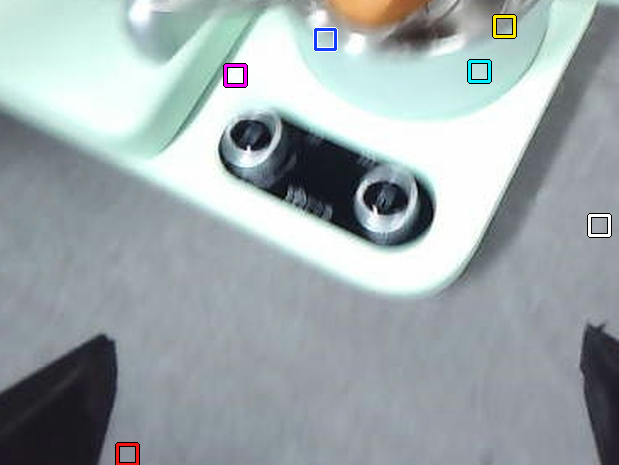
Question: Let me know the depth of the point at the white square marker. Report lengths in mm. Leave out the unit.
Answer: 454

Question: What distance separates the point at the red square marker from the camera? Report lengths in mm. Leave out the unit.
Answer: 463

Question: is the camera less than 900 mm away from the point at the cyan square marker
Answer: yep

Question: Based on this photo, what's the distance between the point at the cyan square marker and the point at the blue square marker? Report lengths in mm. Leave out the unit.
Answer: 81

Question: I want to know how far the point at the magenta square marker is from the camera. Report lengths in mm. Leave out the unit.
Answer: 463

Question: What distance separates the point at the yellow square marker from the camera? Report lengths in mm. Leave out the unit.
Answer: 350

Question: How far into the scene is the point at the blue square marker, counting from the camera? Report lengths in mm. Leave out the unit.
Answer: 372

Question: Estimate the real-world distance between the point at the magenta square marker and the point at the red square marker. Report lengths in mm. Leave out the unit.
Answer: 233

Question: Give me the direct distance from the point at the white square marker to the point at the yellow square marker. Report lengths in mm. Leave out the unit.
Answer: 163

